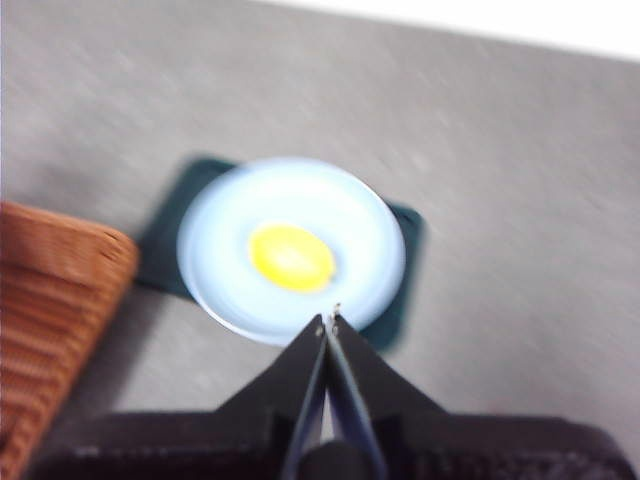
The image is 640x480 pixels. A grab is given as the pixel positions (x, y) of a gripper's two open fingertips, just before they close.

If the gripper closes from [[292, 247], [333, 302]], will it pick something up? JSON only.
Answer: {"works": false, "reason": "finger_hits_object"}

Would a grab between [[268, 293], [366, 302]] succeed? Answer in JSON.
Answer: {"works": false, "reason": "slips"}

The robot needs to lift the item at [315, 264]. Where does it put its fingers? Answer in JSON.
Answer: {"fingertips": [[243, 263], [338, 261]]}

